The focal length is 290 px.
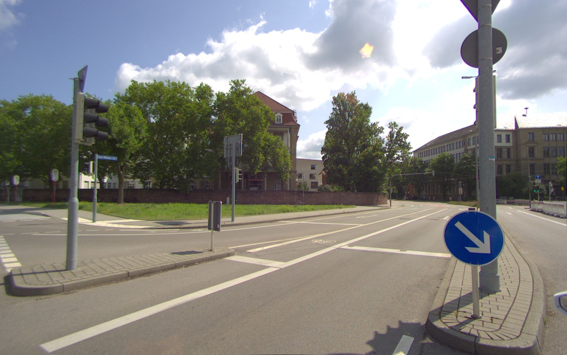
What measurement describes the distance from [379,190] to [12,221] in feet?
178

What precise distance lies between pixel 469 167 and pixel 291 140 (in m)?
48.6

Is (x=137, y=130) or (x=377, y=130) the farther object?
(x=377, y=130)

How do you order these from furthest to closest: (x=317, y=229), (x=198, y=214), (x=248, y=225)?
(x=198, y=214) > (x=248, y=225) > (x=317, y=229)

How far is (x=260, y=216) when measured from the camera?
18.9 metres

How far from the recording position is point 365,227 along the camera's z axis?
13.1 meters

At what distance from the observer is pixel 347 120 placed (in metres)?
62.0

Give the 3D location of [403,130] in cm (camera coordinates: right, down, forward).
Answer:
(2329, -928, 5746)

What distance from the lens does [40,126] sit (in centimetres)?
4519

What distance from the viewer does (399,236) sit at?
9991 millimetres

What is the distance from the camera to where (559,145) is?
7871cm

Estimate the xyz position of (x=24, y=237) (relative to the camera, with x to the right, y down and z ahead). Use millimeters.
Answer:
(-8390, 1784, 9323)

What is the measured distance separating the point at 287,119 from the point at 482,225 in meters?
58.7

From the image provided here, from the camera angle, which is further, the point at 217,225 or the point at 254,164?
the point at 254,164

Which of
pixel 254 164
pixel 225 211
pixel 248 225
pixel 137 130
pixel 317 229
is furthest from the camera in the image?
pixel 254 164

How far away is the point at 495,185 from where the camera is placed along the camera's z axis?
78905 millimetres

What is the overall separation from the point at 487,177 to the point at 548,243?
82507 millimetres

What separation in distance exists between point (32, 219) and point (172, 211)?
7.25 metres

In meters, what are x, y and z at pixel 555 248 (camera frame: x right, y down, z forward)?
(7.12, 1.74, 7.69)

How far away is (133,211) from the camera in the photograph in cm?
1890

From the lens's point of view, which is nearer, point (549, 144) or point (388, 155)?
point (388, 155)

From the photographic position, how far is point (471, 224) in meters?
3.29

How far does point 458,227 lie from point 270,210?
69.6 ft
